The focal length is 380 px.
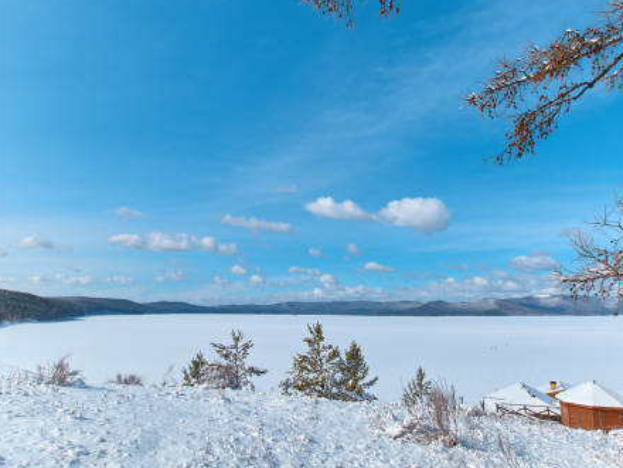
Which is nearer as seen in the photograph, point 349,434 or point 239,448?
point 239,448

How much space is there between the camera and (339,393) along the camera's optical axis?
18.8 meters

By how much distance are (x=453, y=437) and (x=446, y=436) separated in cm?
15

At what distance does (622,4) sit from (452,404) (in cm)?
840

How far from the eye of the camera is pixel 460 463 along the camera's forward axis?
6.63 metres

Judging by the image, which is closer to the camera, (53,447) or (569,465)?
(53,447)

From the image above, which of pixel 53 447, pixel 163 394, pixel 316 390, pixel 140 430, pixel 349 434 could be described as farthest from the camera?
pixel 316 390

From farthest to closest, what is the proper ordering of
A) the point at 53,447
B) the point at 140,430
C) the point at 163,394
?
the point at 163,394 → the point at 140,430 → the point at 53,447

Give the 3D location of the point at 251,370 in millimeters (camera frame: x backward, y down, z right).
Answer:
(-23543, 8152, -3479)

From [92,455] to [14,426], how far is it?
1664 mm

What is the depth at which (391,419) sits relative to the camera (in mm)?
8820

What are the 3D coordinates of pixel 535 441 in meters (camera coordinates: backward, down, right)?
(-9.20, 5.08, 5.55)

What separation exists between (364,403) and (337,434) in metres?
3.54

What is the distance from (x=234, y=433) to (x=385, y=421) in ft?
11.4

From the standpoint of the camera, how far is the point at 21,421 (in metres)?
6.29

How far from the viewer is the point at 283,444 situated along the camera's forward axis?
22.2ft

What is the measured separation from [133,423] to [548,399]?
27.2 m

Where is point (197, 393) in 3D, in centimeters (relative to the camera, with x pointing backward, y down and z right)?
(-1014, 404, -285)

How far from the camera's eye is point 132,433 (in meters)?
6.42

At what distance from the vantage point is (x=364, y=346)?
69.1 m

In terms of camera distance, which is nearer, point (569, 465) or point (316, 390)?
point (569, 465)

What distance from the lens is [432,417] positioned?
8.43m

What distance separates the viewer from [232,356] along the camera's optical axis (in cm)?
2450
